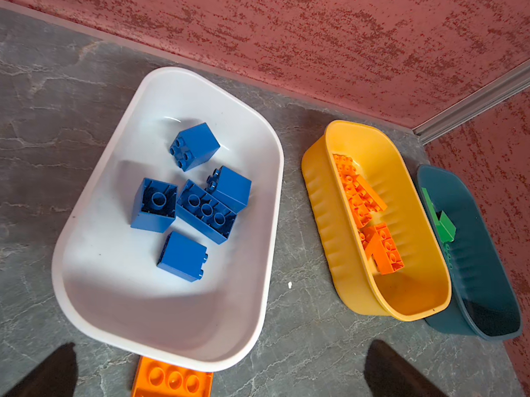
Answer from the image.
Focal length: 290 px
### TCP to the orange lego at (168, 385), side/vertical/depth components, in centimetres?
4.1 centimeters left, 14.8 centimeters down, 8.4 centimeters forward.

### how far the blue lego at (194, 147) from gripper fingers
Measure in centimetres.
About 23.9 centimeters.

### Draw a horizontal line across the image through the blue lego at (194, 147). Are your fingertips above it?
No.

